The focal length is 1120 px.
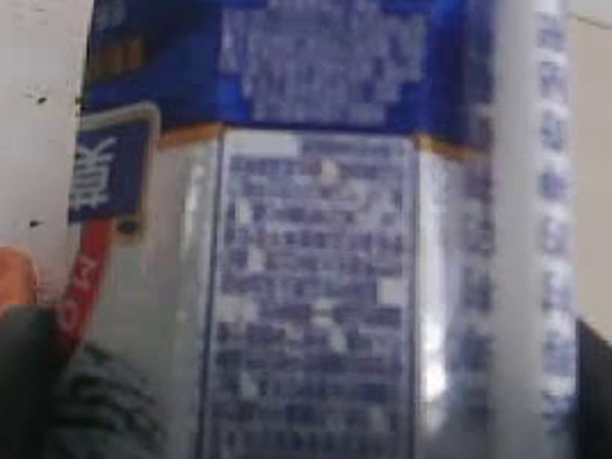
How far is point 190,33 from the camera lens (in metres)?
0.10

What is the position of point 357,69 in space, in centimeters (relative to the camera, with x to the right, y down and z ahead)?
(0.4, -1.4, 9.5)

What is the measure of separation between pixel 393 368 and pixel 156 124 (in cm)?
2.9

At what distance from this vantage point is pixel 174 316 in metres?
0.09

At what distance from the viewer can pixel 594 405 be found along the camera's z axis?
98 millimetres

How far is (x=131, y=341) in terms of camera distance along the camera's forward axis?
0.09 m

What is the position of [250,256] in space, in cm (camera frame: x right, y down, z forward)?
(-0.5, 0.2, 9.2)

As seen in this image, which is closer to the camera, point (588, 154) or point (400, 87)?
point (400, 87)

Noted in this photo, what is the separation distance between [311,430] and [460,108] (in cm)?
2.9

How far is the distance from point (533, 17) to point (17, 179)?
0.823ft

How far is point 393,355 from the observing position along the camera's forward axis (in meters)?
0.09

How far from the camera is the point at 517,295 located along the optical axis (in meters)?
0.09

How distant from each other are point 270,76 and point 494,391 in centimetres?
3.1

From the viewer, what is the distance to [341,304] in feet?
0.30

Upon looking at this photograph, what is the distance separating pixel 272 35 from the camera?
0.314ft

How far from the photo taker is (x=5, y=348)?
105 millimetres

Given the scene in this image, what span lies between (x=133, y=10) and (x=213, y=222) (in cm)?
2.2

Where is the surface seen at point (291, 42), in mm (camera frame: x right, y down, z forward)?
(-1, -16, 96)

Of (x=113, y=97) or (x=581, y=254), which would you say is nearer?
(x=113, y=97)
